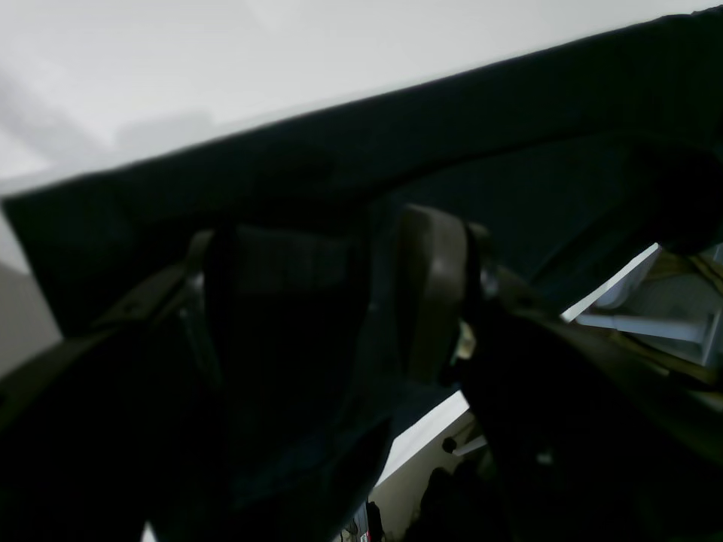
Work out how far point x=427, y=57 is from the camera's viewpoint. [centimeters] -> 17.2
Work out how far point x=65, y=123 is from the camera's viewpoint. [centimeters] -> 10.5
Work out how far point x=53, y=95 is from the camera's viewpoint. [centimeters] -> 10.2
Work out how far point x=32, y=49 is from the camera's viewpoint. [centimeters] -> 9.7
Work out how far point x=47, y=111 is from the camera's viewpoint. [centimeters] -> 10.2
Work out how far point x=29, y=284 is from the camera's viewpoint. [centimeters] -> 10.3
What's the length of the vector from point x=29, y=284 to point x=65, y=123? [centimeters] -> 4.4
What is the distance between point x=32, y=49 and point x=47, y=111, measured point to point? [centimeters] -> 1.5
